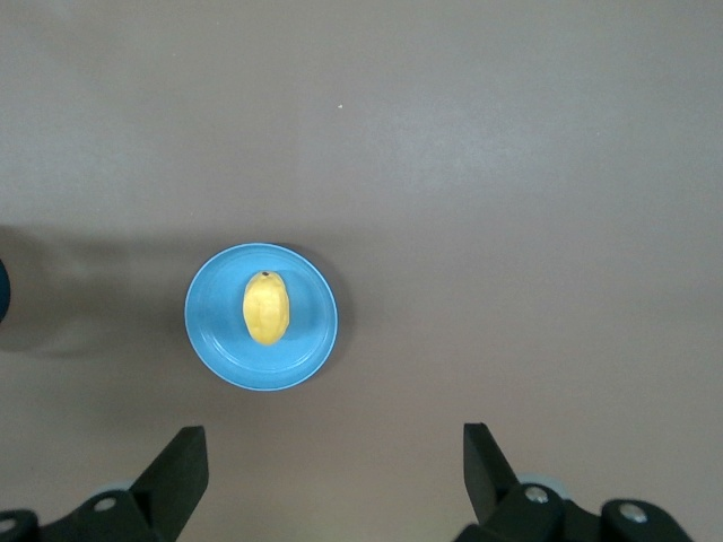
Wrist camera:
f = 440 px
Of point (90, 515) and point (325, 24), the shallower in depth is point (90, 515).
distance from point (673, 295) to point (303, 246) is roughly 48.2 centimeters
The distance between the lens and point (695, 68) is 50.9 centimeters.
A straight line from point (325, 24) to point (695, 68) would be 43.7 centimeters long.
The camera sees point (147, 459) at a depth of 62.7 centimeters.
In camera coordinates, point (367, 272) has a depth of 56.6 centimeters.
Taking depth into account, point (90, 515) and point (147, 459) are 62.3 centimeters apart.
